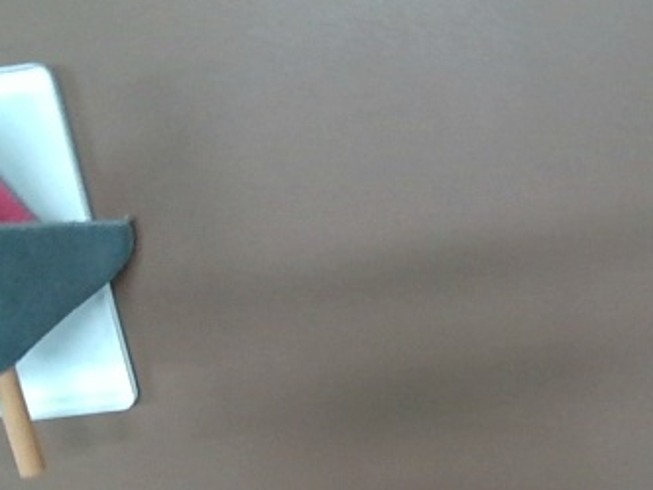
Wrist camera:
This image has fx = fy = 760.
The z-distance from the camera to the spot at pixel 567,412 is 0.523 m.
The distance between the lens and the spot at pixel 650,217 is 0.487 m.
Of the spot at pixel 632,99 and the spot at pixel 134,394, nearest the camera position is the spot at pixel 632,99.
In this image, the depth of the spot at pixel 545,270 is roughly 0.505 m.
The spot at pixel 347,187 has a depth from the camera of 0.514 m.
